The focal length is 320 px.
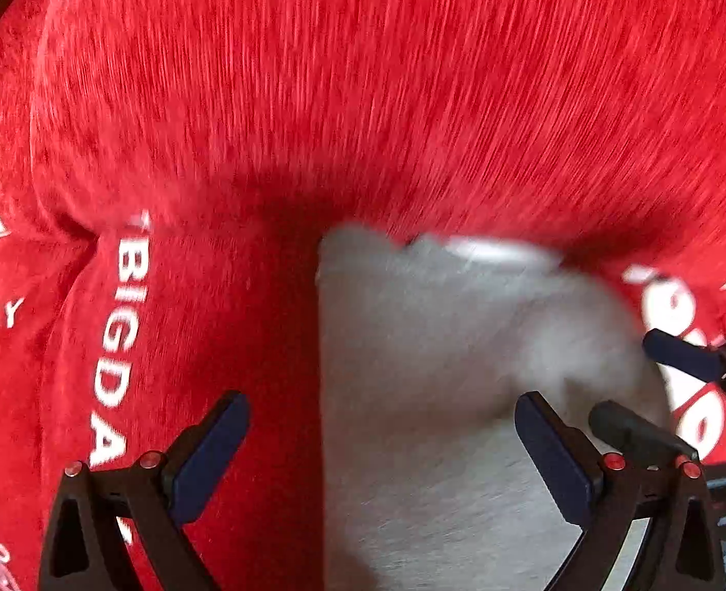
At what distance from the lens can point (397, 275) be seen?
0.159 metres

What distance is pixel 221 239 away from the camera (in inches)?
6.96

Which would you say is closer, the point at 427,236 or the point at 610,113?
the point at 610,113

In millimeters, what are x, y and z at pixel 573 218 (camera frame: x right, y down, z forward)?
(107, -40, 134)

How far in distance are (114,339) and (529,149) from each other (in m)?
0.243

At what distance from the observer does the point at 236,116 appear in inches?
3.97

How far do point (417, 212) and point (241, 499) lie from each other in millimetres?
163

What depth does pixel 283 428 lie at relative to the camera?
142 millimetres

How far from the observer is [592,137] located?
0.091 meters

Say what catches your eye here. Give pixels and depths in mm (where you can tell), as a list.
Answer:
- red cover (377,103): 96 mm
- grey garment (455,412)

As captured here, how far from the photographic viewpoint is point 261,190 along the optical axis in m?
0.139

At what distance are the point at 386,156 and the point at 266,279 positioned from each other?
97 millimetres

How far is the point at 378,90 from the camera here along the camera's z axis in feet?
0.300

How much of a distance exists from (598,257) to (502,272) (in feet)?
0.240

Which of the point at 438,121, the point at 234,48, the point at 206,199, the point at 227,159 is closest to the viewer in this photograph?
the point at 234,48

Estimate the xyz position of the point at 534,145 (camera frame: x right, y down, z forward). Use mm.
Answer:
(67, -60, 102)

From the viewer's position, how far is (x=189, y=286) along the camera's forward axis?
0.170 meters
